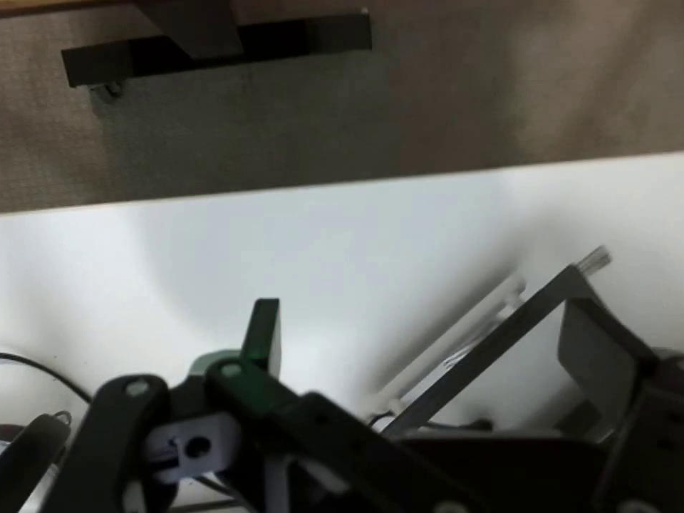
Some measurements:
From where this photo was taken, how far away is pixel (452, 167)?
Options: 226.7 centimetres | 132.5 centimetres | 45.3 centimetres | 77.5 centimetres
132.5 centimetres
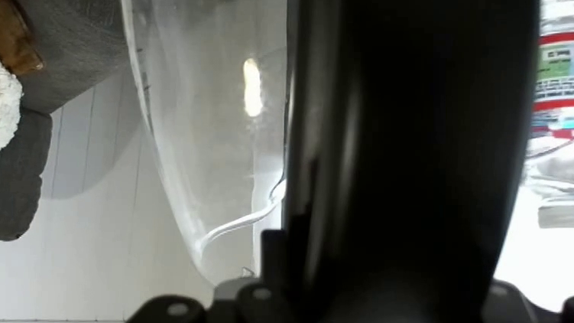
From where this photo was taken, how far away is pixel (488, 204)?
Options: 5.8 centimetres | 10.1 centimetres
10.1 centimetres
